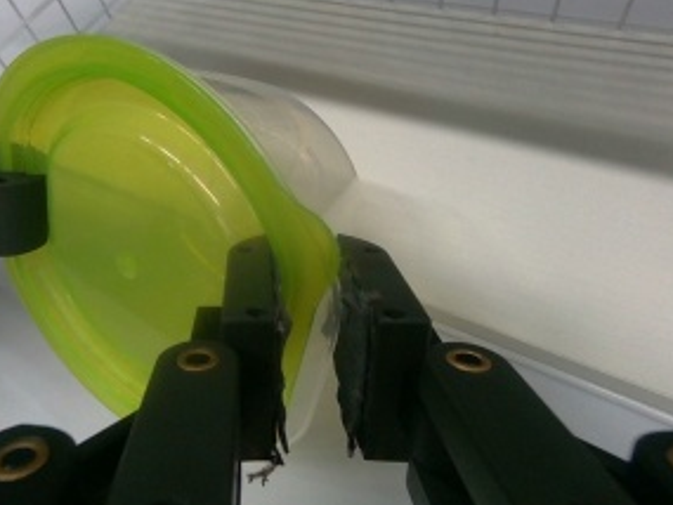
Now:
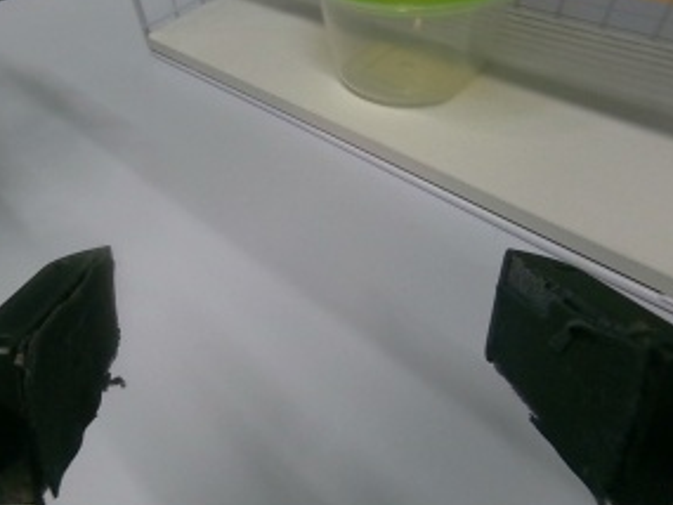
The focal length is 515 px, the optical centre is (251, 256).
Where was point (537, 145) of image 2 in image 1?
[527, 229]
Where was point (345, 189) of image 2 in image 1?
hidden
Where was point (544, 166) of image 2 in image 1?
[545, 265]
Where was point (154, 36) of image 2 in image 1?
hidden
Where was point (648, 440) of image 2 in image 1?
on the gripper
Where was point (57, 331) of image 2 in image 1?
on the gripper
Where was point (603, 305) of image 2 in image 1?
on the gripper
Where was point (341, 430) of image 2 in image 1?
out of view
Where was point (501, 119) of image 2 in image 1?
[471, 194]
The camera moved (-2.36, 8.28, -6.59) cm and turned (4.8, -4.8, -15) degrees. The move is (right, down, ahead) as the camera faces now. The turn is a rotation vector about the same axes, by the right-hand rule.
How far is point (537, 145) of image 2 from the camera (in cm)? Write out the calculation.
Match in image 1: (527, 229)
Lens distortion: small
With the camera's turn undone = (527, 229) rotated by (-4.8, 4.8, 15) degrees = (578, 354)
Shift in y = 354 - 145 = 209 px
Pixels from centre = 354 - 256 = 98 px
Depth = (focal length · move down - pixels from centre · move ahead) / shift = (515 · 8.28 - 98 · (-6.59)) / 209 = (4264.2 - (-645.82)) / 209 = 4910.02 / 209 = 23.5 cm
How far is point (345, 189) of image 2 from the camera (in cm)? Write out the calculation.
Match in image 1: hidden, so can't triangulate
Depth ≈ 25.3 cm
